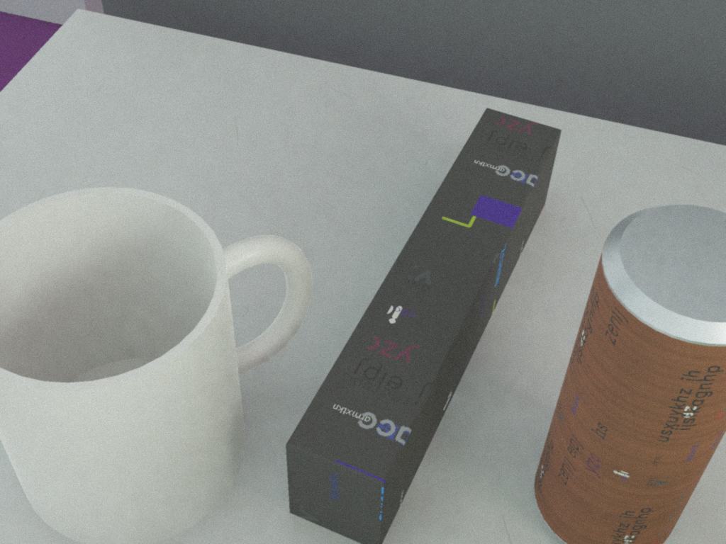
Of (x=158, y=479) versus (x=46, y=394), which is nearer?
(x=46, y=394)

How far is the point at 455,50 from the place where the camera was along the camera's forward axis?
0.579 metres

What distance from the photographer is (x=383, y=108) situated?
530 mm

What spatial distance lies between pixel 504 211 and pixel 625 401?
0.451 ft

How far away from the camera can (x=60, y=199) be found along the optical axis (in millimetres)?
338

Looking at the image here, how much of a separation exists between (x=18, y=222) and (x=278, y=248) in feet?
0.289

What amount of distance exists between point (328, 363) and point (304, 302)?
4.8cm

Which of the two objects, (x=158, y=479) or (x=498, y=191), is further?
(x=498, y=191)

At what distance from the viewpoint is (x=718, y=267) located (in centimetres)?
27.3

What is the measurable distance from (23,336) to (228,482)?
0.093 metres

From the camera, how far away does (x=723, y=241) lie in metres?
0.280

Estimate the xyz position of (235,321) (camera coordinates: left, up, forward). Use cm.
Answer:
(5.6, -2.1, 42.9)

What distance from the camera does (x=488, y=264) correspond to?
0.389 metres

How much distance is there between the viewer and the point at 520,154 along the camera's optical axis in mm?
434

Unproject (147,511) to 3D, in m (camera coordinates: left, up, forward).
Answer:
(0.075, -0.083, 0.341)

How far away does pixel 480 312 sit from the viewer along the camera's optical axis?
398mm

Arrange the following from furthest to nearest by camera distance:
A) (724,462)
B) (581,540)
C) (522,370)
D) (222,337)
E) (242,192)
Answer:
1. (242,192)
2. (522,370)
3. (724,462)
4. (581,540)
5. (222,337)

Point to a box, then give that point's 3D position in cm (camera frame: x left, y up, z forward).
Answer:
(420, 333), at (-2.1, -2.3, 36.5)
